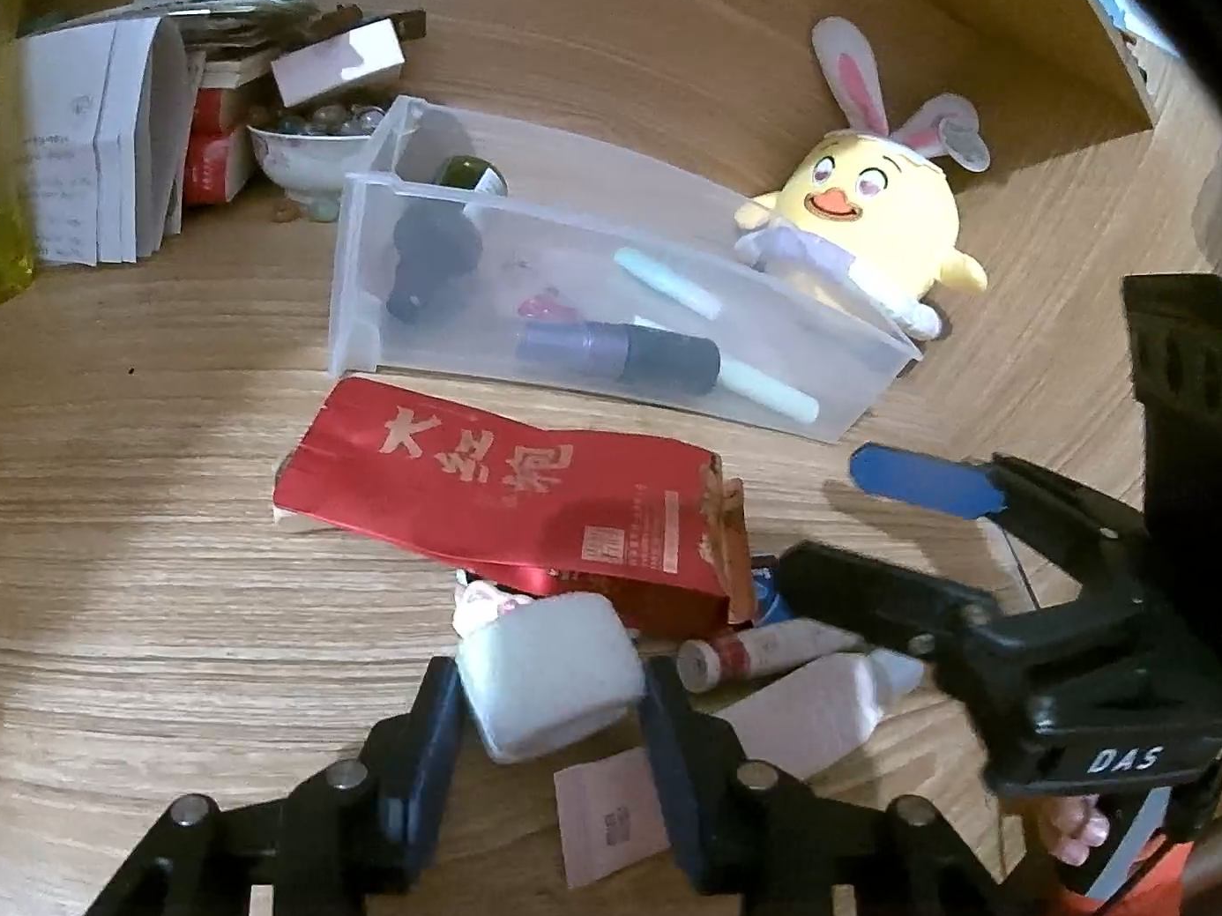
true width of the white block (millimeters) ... 36
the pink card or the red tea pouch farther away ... red tea pouch
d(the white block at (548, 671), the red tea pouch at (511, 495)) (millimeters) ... 61
